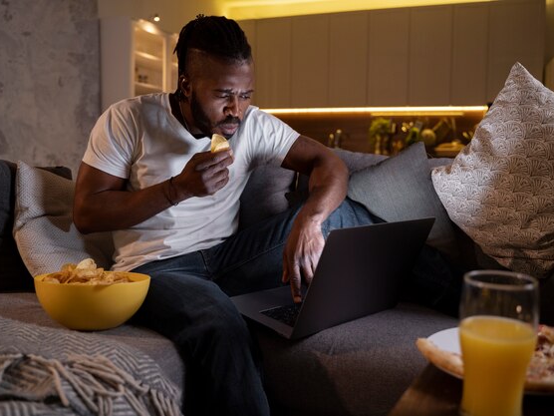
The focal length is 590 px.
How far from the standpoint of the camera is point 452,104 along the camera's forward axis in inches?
227

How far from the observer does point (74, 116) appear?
4876 mm

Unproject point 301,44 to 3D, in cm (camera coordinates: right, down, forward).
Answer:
(26, -175, 630)

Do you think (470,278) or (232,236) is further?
(232,236)

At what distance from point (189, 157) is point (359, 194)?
1.69ft

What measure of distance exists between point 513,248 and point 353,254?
0.64 meters

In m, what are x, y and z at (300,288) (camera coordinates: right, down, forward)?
(0.06, 0.20, 1.43)

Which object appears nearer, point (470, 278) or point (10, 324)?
point (470, 278)

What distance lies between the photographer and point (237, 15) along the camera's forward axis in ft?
22.9

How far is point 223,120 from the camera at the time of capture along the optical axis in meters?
1.64

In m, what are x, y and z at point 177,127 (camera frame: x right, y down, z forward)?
(-0.28, -0.23, 1.67)

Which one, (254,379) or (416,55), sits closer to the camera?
(254,379)

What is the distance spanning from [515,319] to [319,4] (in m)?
6.35

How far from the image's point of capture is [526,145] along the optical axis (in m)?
1.59

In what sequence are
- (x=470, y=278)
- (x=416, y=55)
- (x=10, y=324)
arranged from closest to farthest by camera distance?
(x=470, y=278) < (x=10, y=324) < (x=416, y=55)

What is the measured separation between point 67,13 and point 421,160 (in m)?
3.90

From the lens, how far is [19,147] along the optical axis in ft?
14.4

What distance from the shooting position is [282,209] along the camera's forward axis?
76.2 inches

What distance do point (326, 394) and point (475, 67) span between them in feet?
16.6

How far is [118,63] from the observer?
5.04m

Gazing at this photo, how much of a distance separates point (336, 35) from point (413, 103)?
3.57 feet

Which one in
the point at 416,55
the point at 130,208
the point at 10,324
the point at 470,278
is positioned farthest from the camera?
the point at 416,55

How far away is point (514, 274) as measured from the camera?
67 centimetres
